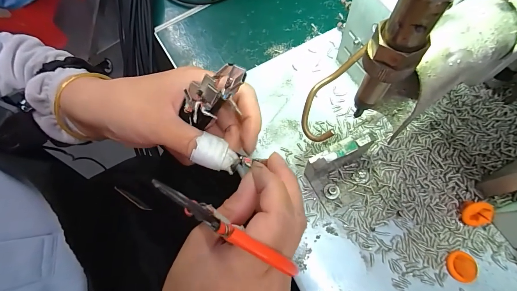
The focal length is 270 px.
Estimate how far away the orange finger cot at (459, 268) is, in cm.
19.0
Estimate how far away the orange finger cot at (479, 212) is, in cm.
19.9
